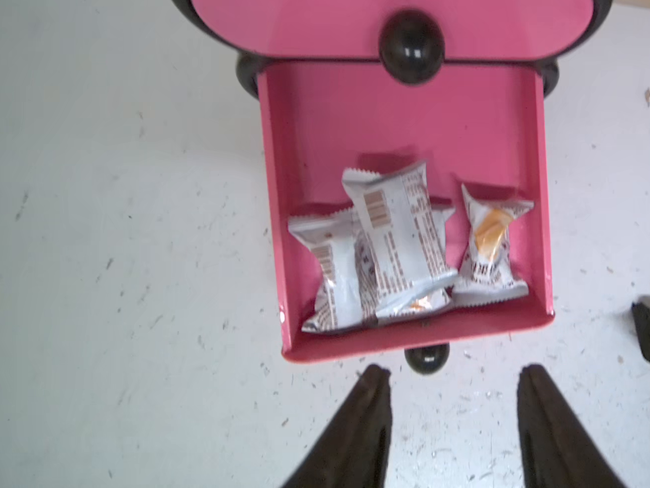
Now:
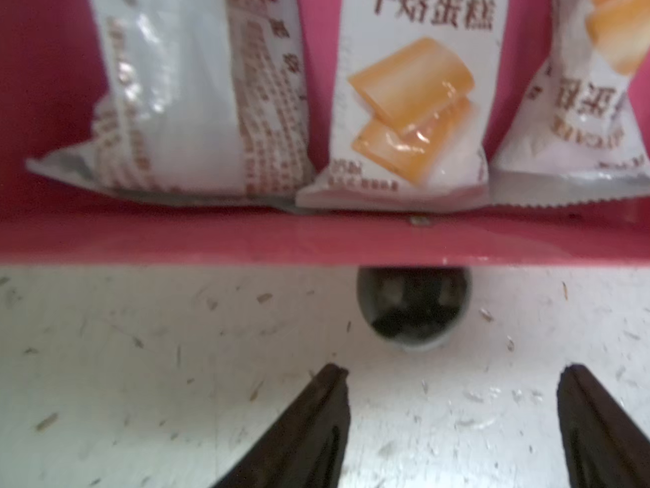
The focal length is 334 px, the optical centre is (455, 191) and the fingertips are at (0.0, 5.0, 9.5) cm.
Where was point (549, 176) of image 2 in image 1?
[476, 293]
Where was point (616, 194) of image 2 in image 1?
[509, 296]
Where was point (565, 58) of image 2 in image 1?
[471, 252]
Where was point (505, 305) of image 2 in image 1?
[477, 348]
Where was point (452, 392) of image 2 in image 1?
[454, 396]
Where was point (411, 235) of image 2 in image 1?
[422, 329]
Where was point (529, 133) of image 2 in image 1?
[464, 279]
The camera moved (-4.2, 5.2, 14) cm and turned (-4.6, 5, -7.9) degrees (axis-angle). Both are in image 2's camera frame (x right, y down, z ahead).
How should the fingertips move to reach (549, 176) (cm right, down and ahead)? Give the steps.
In image 1: (476, 293)
Lens distortion: small
Without the rotation = (476, 293) rotated by (4.6, -5, 7.9) degrees = (435, 264)
Parallax in x = 435 − 549 = -114 px
Pixels from centre = 435 − 455 = -20 px
Depth = (focal length × move right − pixels from centre × move ahead) / parallax = (334 × (-4.2) − (-20) × 14) / (-114) = (-1402.8 − (-280)) / (-114) = -1122.8 / (-114) = 9.8 cm
Right of the camera = (x − centre x) × depth / focal length = (549 − 455) × 9.8 / 334 = 2.8 cm
Down from the camera = (y − centre y) × depth / focal length = (176 − 191) × 9.8 / 334 = -0.4 cm
From the fingertips = (right, down, depth) − fingertips = (2.8, -0.4, 9.8) − (0.0, 5.0, 9.5) = (2.8, -5.4, 0.3) cm
Between the fingers? no
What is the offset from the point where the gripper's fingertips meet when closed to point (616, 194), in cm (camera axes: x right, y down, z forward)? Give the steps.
In image 1: (509, 296)
Lens distortion: small
Without the rotation = (509, 296) rotated by (4.6, -5, 7.9) degrees = (466, 271)
Parallax in x = 466 − 616 = -150 px
Pixels from centre = 466 − 455 = 11 px
Depth = (focal length × move right − pixels from centre × move ahead) / parallax = (334 × (-4.2) − 11 × 14) / (-150) = (-1402.8 − 154) / (-150) = -1556.8 / (-150) = 10.4 cm
Right of the camera = (x − centre x) × depth / focal length = (616 − 455) × 10.4 / 334 = 5.0 cm
Down from the camera = (y − centre y) × depth / focal length = (194 − 191) × 10.4 / 334 = 0.1 cm
From the fingertips = (right, down, depth) − fingertips = (5.0, 0.1, 10.4) − (0.0, 5.0, 9.5) = (5.0, -4.9, 0.9) cm
Between the fingers? no
